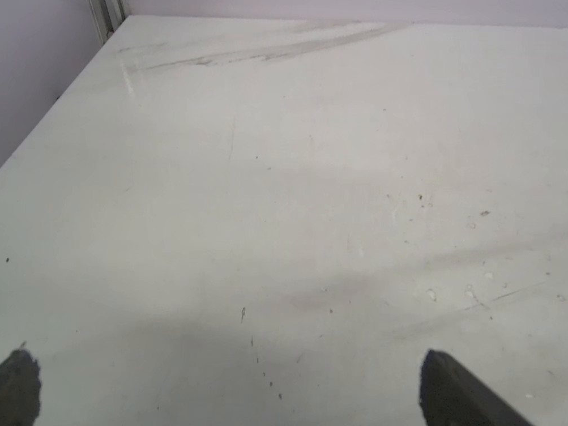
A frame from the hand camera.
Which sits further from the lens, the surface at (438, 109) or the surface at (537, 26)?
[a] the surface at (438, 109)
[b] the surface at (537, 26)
b
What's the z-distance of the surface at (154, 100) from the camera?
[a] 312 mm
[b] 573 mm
a
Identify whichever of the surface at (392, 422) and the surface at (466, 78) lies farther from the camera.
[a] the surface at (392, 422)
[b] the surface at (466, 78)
b
